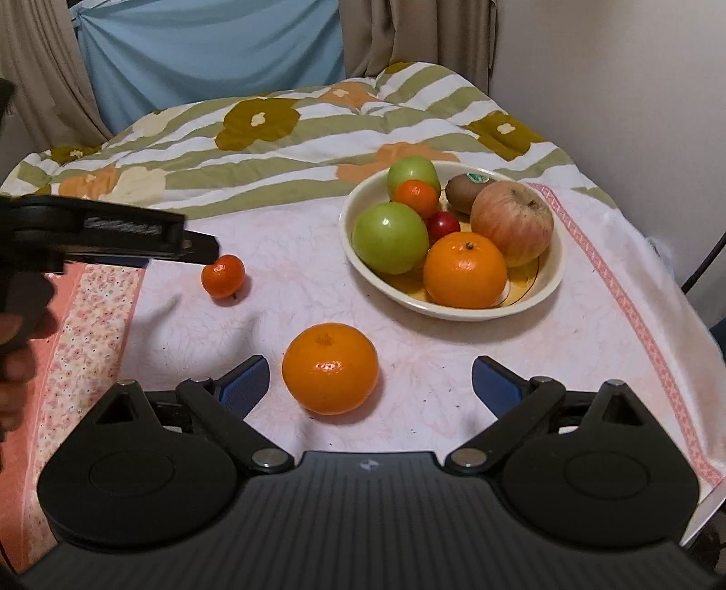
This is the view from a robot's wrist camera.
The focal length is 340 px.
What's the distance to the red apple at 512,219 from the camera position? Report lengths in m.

Roughly 0.232 m.

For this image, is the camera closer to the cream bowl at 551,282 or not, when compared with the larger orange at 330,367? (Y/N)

N

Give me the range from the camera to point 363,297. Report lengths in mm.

Estimated at 269 mm.

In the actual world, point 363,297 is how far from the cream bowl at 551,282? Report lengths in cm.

About 14.8 cm apart.

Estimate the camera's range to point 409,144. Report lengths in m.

It's about 0.767 m away.

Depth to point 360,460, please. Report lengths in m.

0.057 m, roughly.

